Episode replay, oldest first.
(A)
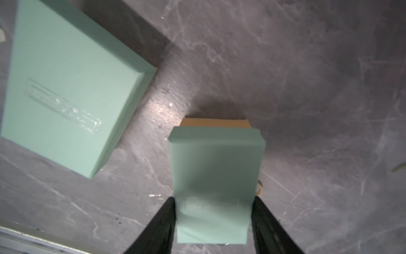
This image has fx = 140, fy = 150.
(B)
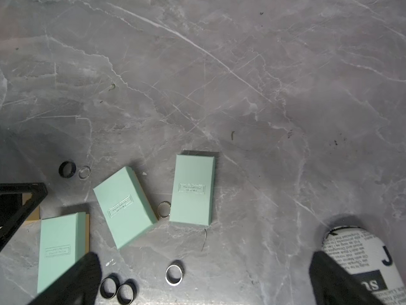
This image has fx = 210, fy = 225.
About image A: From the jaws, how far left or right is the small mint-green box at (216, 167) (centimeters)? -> Right: 0.4 cm.
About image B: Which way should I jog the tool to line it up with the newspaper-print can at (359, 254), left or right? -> Right.
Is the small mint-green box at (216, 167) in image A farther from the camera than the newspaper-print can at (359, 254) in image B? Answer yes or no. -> No.
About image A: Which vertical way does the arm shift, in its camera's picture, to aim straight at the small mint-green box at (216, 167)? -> Up.
